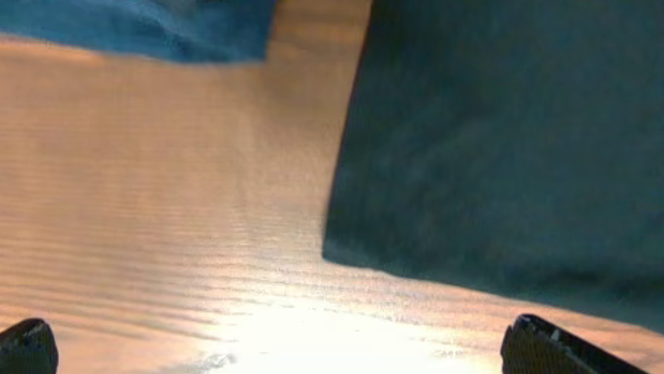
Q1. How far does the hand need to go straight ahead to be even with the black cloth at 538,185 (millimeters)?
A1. 179 mm

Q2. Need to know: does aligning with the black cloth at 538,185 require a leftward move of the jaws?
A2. no

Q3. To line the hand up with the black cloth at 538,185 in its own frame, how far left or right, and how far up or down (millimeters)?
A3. right by 153 mm, down by 58 mm

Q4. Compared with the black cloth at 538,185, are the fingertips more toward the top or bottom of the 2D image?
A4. bottom

